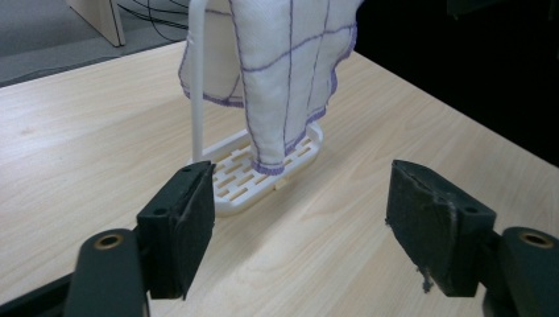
<question>how far between the spot at (x=450, y=262) and the spot at (x=34, y=272)
A: 13 centimetres
B: 3 centimetres
C: 26 centimetres
D: 6 centimetres</question>
<answer>C: 26 centimetres</answer>
<question>What is the depth value of the spot at (x=450, y=262)?
A: 28 centimetres
B: 7 centimetres
C: 56 centimetres
D: 14 centimetres</question>
<answer>B: 7 centimetres</answer>
<question>Is the spot at (x=73, y=153) more distant from the camera than 17 centimetres?
A: Yes
B: No</question>
<answer>A: Yes</answer>
<question>what depth is the spot at (x=286, y=238) at
A: 17 centimetres
B: 26 centimetres</question>
<answer>B: 26 centimetres</answer>
<question>How far off is the spot at (x=157, y=276) from whoever took this picture?
A: 2 centimetres
B: 4 centimetres
C: 13 centimetres
D: 7 centimetres</question>
<answer>D: 7 centimetres</answer>
